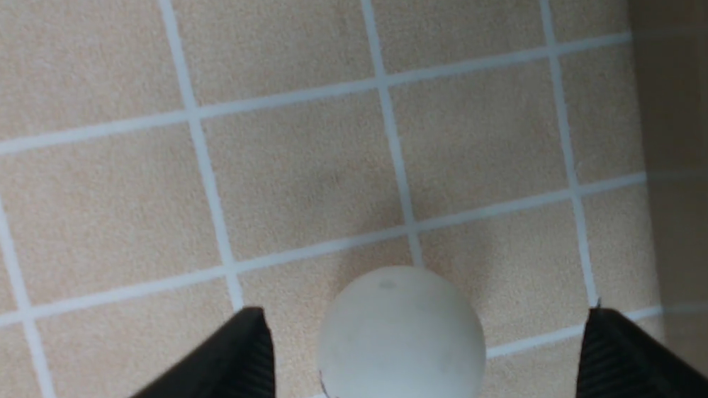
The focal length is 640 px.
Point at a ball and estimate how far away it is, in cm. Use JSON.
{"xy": [401, 338], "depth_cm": 13.7}
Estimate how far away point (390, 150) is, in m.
0.169
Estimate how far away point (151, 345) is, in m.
0.161
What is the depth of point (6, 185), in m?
0.151
